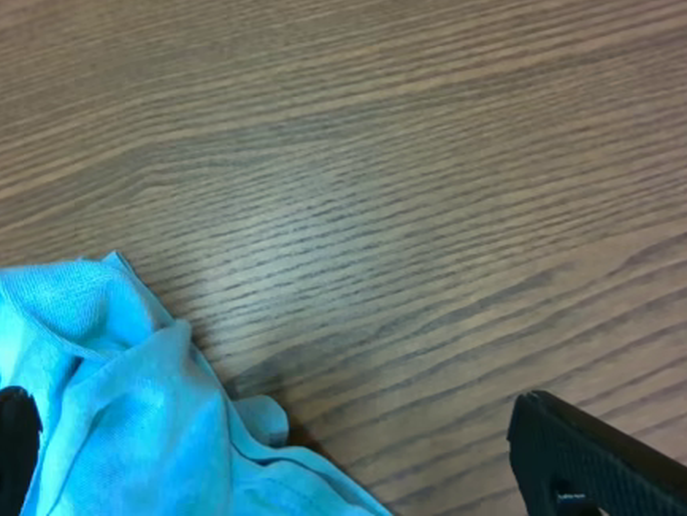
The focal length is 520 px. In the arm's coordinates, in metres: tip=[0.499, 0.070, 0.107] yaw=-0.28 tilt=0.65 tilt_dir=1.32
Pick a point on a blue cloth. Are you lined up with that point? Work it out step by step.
Blue cloth: pixel (156, 450)
Where the gripper would land if lowered vertically: (281, 379)
Error right in the picture ≈ -0.039 m
Error up in the picture ≈ -0.020 m
Picture right, in the arm's axes = (cos(yaw), sin(yaw)) = (cos(-0.28), sin(-0.28)) = (0.961, -0.276)
Picture up, in the arm's axes = (-sin(yaw), cos(yaw)) = (0.276, 0.961)
Move = error right × picture right + error up × picture up = -0.039 × (0.961, -0.276) + (-0.020) × (0.276, 0.961) = (-0.043, -0.008) m
Target = tip + move = (0.499, 0.070) + (-0.043, -0.008) = (0.456, 0.062) m
Distance to move = √((-0.043)² + (-0.008)²) = 0.044 m
Lined up (within 0.02 m)? 0.044 ≥ 0.02, so no
